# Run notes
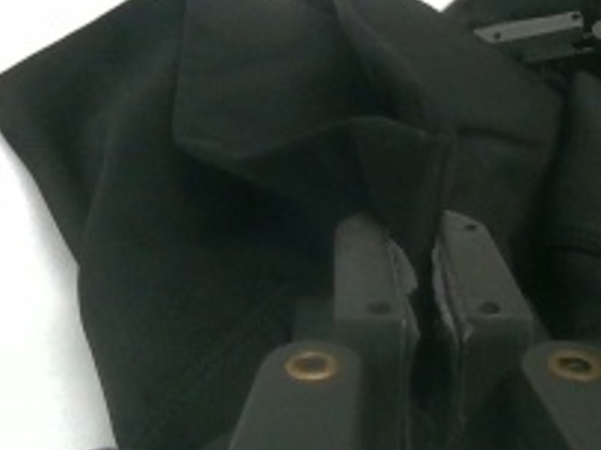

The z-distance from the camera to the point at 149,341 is 14.7 cm.
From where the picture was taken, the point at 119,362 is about 14.4 cm away.
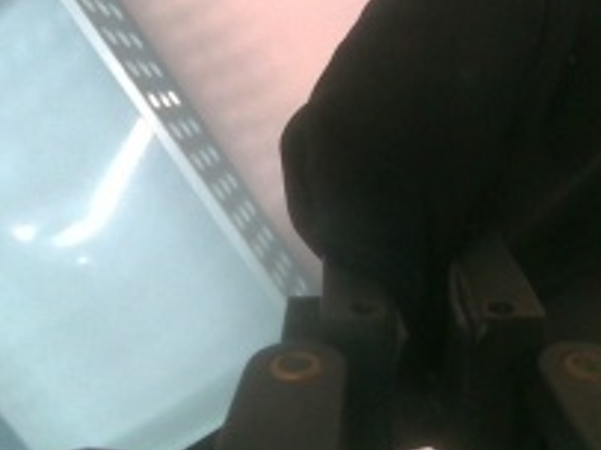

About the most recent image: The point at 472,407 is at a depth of 7.9 cm.
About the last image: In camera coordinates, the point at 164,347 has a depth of 34.7 cm.
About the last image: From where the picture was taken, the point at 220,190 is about 26.2 cm away.
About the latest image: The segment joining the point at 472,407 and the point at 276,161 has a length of 25.0 cm.
